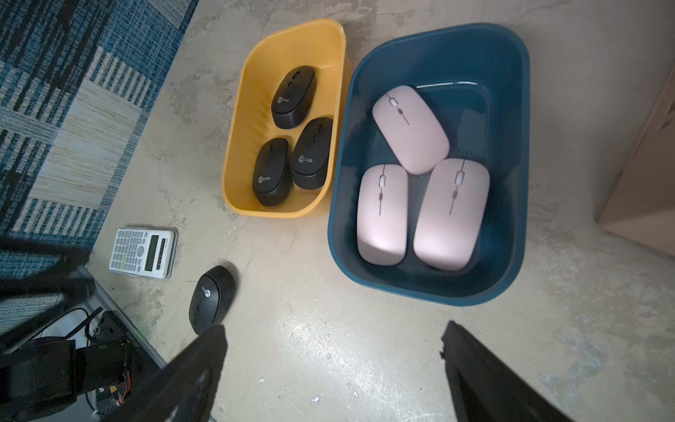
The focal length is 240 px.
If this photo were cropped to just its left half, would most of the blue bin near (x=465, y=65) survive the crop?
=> no
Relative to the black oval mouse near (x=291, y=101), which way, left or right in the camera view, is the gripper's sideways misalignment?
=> right
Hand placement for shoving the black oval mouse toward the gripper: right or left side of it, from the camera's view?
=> left
